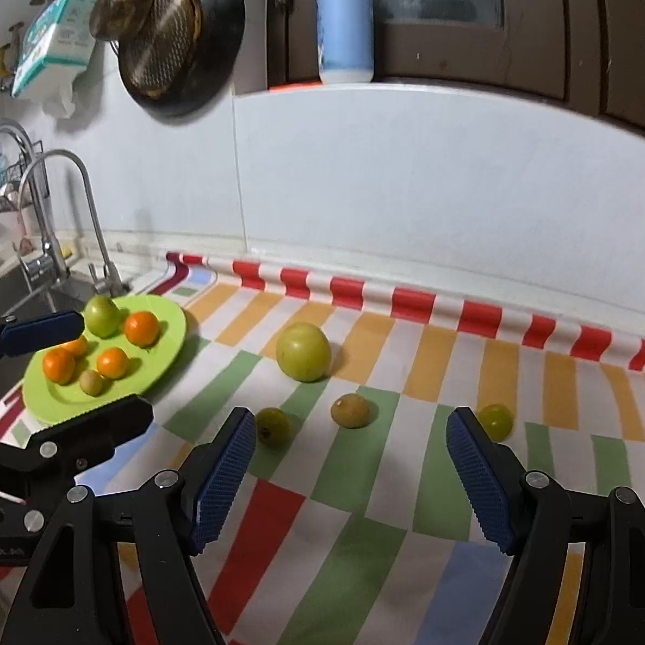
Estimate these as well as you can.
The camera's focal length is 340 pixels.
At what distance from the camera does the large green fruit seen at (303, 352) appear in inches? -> 10.7
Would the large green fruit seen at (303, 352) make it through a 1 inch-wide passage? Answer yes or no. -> no
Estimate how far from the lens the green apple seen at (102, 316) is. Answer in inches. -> 12.2
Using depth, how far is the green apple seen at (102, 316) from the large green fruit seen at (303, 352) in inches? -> 10.0
